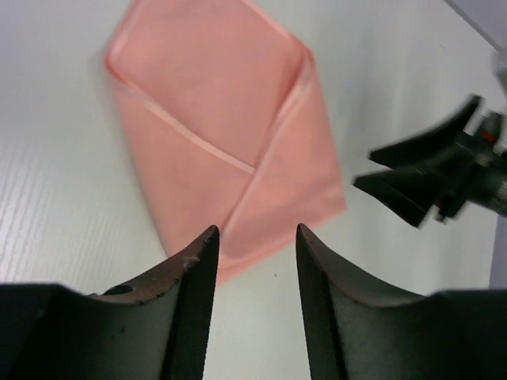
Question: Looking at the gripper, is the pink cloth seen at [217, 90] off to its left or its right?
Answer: left

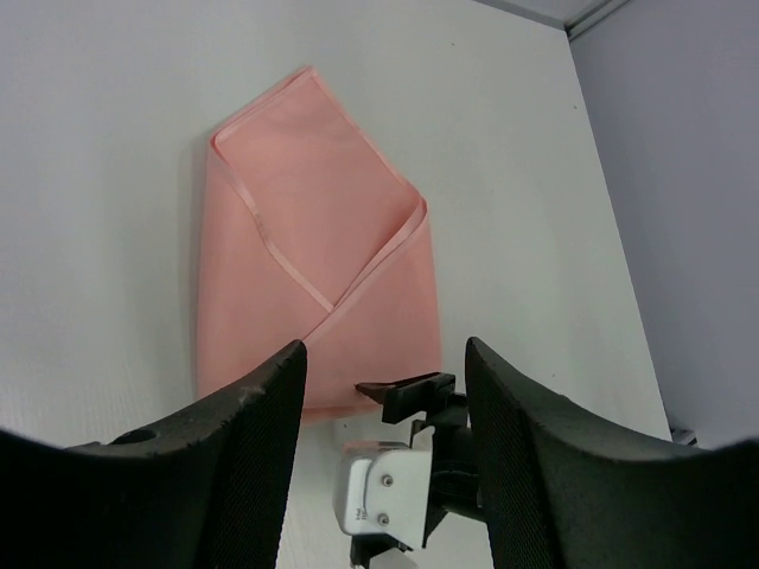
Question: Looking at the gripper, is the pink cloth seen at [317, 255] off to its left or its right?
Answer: left

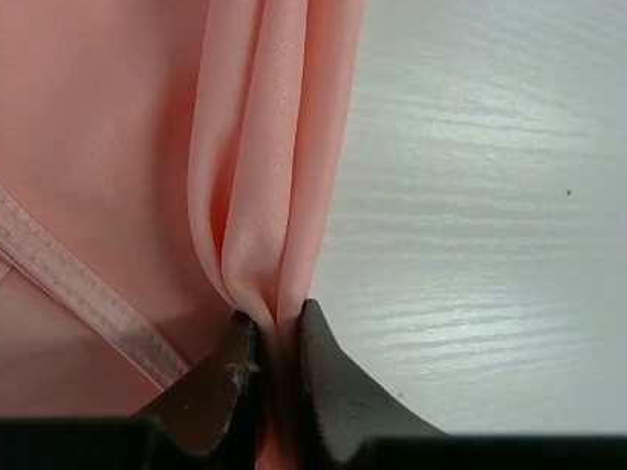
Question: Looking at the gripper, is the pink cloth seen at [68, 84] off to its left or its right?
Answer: left

